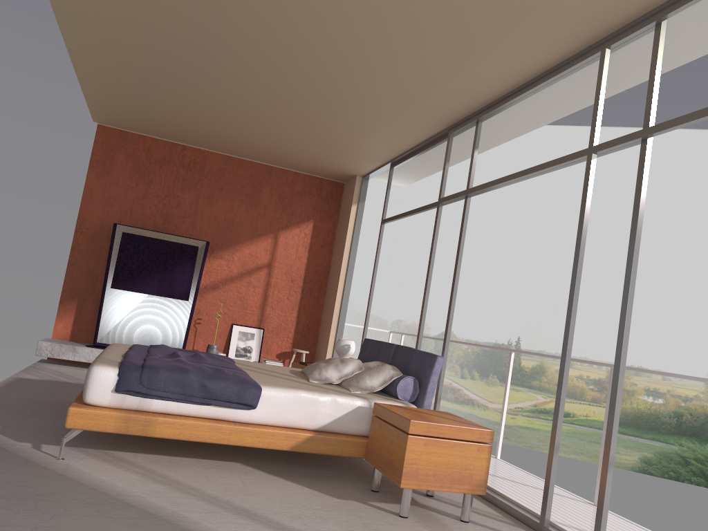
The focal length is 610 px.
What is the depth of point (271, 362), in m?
8.323
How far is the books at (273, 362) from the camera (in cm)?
835.1
